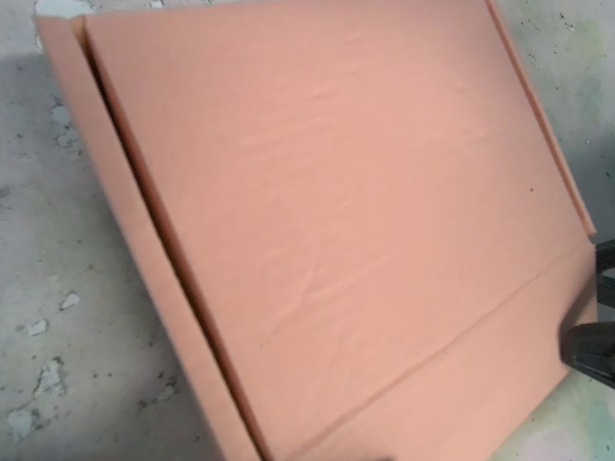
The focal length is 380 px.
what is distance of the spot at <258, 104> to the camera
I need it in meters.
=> Approximately 0.10m
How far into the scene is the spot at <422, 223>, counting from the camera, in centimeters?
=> Approximately 11cm
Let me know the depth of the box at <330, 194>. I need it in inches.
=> Approximately 4in
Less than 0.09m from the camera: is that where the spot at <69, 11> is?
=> No
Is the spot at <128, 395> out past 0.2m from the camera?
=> No
